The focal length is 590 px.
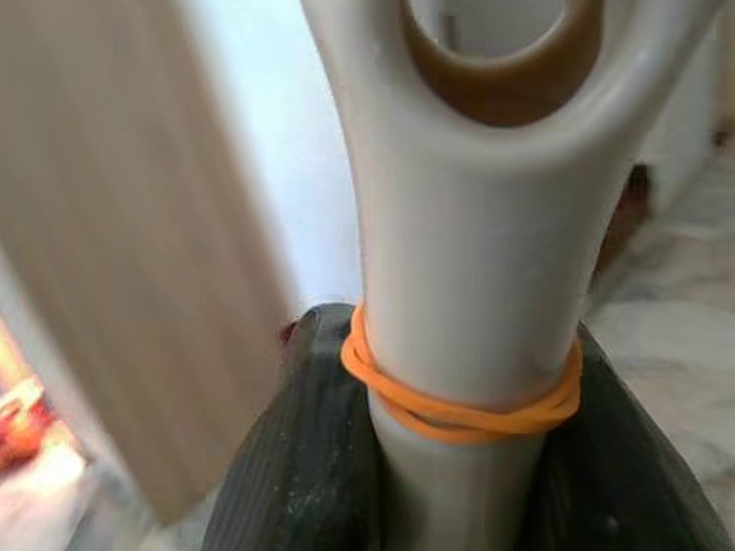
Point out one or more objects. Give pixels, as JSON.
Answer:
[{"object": "orange rubber band", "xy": [453, 409]}, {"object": "white broom handle", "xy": [471, 280]}]

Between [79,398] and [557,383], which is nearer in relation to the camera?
[557,383]

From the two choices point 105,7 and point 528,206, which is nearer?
point 528,206

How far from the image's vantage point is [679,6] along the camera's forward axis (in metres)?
0.059

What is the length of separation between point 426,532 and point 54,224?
39.89 inches

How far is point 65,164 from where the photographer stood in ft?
3.106

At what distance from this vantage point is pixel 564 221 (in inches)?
2.64

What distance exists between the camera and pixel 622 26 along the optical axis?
2.52 inches

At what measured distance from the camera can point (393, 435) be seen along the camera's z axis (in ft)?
0.204

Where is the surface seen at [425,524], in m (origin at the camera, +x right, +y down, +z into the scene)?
(0.007, 0.029, 0.068)

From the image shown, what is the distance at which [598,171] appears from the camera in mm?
67

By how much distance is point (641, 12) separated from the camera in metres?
0.061

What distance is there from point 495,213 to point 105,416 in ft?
3.654

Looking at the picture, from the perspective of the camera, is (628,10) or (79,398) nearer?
(628,10)

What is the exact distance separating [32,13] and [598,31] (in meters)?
1.036

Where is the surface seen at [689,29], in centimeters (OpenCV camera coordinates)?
(3.5, -2.7, 6.3)

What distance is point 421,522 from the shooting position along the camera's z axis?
0.068m
